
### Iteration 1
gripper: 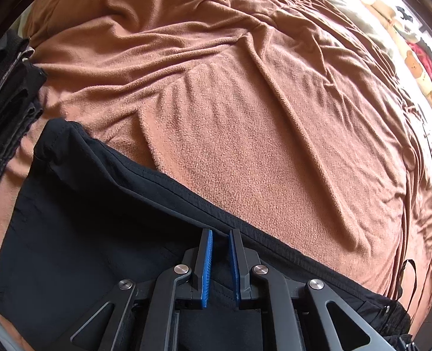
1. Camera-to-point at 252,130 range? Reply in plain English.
167 mm, roughly.
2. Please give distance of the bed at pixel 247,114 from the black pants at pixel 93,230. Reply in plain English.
It's about 168 mm.

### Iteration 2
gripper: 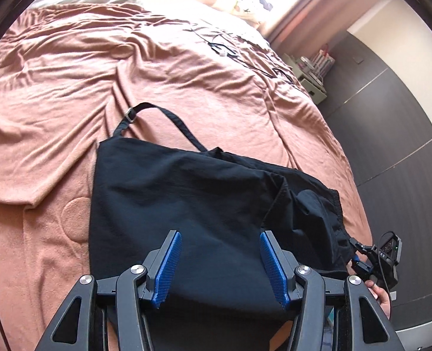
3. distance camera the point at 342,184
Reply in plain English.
About 508 mm from the camera.
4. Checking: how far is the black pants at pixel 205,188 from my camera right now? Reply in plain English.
220 mm.

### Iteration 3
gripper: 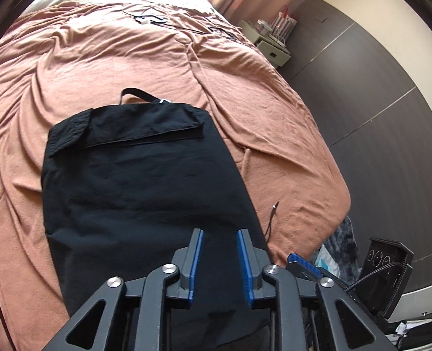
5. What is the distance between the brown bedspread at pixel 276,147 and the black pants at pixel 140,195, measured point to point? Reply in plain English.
Straight line: 317 mm.

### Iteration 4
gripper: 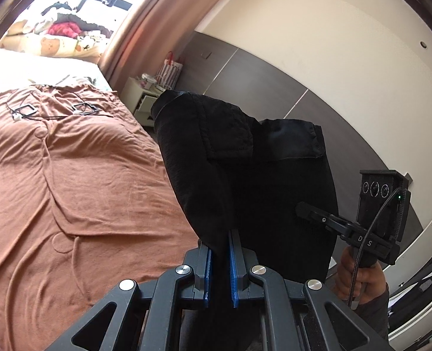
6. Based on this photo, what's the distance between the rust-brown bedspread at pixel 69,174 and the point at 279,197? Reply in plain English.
Close to 501 mm.
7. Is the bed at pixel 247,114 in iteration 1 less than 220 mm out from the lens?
yes
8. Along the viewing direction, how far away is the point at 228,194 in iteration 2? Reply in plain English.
The depth is 231 mm.
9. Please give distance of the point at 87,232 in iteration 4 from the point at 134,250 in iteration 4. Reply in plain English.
The distance is about 113 mm.
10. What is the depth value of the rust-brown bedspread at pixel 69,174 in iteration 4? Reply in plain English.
About 374 mm.
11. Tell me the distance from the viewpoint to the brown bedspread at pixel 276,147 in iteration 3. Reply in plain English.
396 mm from the camera.
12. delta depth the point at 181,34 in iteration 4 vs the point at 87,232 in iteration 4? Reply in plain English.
Estimated 1060 mm.
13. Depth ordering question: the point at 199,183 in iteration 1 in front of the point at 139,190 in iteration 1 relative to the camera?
no
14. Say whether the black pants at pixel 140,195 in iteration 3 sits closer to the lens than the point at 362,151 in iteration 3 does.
yes
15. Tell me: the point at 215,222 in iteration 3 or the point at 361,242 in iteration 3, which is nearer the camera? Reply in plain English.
The point at 215,222 in iteration 3.
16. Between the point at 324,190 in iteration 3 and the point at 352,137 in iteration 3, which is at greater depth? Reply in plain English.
The farther one is the point at 352,137 in iteration 3.
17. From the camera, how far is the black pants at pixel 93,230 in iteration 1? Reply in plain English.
107 mm from the camera.
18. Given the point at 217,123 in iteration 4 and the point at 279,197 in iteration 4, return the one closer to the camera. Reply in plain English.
That's the point at 217,123 in iteration 4.
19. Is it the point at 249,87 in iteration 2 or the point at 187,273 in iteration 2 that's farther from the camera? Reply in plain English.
It's the point at 249,87 in iteration 2.
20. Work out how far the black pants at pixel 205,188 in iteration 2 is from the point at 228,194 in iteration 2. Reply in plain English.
Looks like 31 mm.
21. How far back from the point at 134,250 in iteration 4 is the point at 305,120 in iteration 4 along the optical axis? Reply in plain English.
Roughly 802 mm.
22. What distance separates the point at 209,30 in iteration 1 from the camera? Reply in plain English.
The point at 209,30 in iteration 1 sits about 200 mm away.
